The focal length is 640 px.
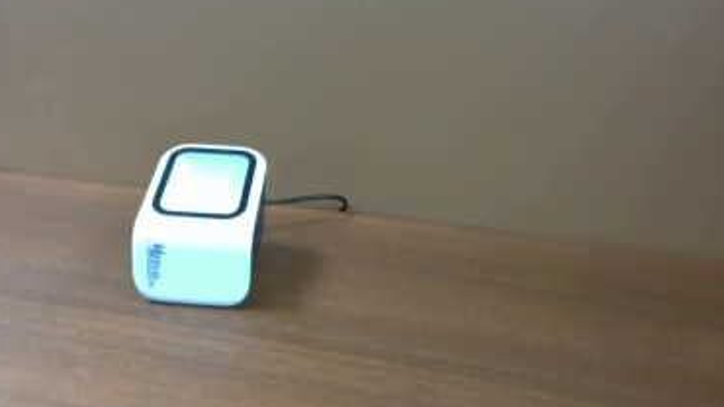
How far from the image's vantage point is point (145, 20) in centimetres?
60.8

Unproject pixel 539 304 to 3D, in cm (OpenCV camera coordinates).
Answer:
(13.9, 8.0, 50.9)

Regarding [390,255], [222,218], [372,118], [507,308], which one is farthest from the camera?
[372,118]

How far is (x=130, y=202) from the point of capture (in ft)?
2.080

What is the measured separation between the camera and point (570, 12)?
1.801 ft

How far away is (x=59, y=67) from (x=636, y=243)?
0.599 metres

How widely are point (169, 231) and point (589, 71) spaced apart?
0.377m

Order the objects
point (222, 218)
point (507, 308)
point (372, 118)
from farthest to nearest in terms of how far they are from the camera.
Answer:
point (372, 118), point (507, 308), point (222, 218)

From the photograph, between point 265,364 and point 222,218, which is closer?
point 265,364

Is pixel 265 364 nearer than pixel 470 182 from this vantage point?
Yes

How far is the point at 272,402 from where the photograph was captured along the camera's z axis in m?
0.378

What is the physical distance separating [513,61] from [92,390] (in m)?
0.429

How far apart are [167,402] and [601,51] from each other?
0.445m

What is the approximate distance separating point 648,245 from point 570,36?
0.699ft

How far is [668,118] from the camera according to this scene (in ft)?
1.870

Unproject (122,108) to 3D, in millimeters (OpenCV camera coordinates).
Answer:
(-249, -98, 646)

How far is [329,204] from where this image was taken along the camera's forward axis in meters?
0.651

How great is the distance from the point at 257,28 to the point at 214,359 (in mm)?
322

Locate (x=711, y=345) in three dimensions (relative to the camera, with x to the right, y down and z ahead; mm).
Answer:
(254, 104, 475)

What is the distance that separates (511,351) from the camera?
44.9 centimetres

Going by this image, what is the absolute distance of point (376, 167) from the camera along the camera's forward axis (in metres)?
0.628

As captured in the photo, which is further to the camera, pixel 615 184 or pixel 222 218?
pixel 615 184

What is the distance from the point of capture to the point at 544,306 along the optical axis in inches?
19.94
